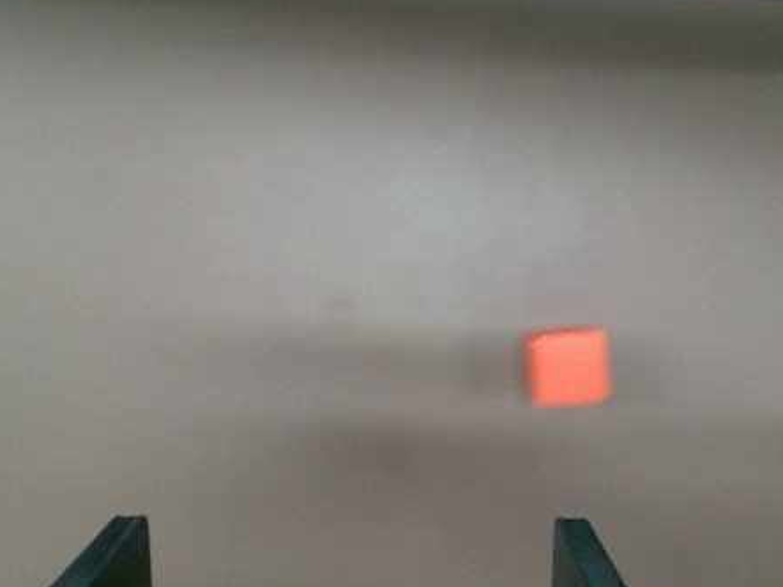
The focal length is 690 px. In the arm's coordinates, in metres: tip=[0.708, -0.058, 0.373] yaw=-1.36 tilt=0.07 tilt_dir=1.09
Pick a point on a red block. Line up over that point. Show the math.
Red block: pixel (564, 359)
Where the gripper would land: (408, 332)
Error right in the image ≈ 0.112 m
Error up in the image ≈ -0.015 m
Image right, in the arm's axes = (cos(yaw), sin(yaw)) = (cos(-1.36), sin(-1.36)) = (0.209, -0.978)
Image up, in the arm's axes = (-sin(yaw), cos(yaw)) = (0.978, 0.209)
Move = error right * image right + error up * image up = 0.112 * (0.209, -0.978) + (-0.015) * (0.978, 0.209) = (0.009, -0.113) m
New position = tip + move = (0.708, -0.058) + (0.009, -0.113) = (0.717, -0.171) m
Distance to move = sqrt(0.009^2 + (-0.113)^2) = 0.113 m
Lined up before moving (within 0.02 m)? 0.113 >= 0.02, so no
